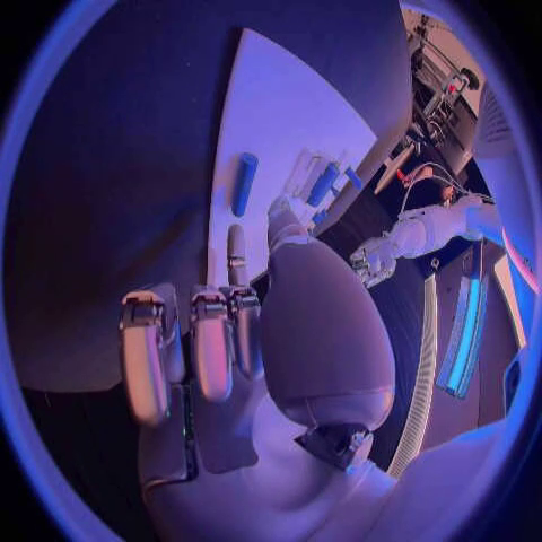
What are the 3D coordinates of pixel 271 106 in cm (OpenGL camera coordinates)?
(0.3, 10.4, -9.4)

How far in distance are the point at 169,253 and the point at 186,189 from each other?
6.4 cm

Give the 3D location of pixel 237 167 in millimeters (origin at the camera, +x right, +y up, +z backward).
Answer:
(-26, 73, -122)

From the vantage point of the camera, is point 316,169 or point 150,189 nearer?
point 150,189

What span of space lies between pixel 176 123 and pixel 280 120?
3.40 inches

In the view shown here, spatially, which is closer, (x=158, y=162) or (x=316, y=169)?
(x=158, y=162)

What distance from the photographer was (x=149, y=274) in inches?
5.43

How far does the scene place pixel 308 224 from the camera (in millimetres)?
379

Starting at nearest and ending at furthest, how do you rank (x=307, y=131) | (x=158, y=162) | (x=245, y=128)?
(x=158, y=162) < (x=245, y=128) < (x=307, y=131)

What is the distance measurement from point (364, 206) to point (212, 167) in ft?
6.045

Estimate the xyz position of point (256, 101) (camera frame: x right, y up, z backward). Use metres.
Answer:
(-0.008, 0.098, -0.084)

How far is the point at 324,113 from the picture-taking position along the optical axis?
0.420ft

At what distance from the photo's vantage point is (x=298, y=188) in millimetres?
193

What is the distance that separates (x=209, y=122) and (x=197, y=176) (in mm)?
37

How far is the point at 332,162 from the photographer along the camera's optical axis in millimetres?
177

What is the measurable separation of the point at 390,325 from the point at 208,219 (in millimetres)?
1750

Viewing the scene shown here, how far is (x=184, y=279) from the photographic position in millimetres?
195

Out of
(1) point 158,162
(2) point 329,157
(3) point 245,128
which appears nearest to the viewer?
(1) point 158,162

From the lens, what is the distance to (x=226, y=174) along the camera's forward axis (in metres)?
0.119

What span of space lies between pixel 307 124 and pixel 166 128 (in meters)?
0.134

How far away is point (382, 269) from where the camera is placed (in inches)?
14.25

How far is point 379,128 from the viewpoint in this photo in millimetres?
231

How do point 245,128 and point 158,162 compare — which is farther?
point 245,128
